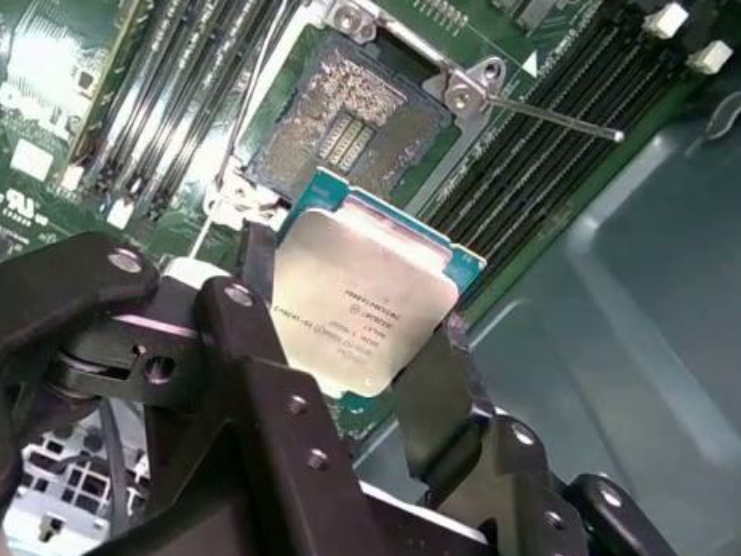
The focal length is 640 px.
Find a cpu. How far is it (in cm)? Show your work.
Position in the image: (375, 302)
Endpoints: (277, 245), (427, 337)
Span in the image = √((427 - 277)² + (337 - 245)²) = 176 px
Actual span ≈ 4.2 cm
Distance from the camera = focal length · actual span / span in the image = 640 · 4.2 / 176 = 15.3 cm
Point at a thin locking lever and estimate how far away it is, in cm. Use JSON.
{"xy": [556, 117], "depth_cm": 17.5}
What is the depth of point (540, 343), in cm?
23.1
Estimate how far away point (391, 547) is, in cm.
8.1
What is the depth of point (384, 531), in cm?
8.3
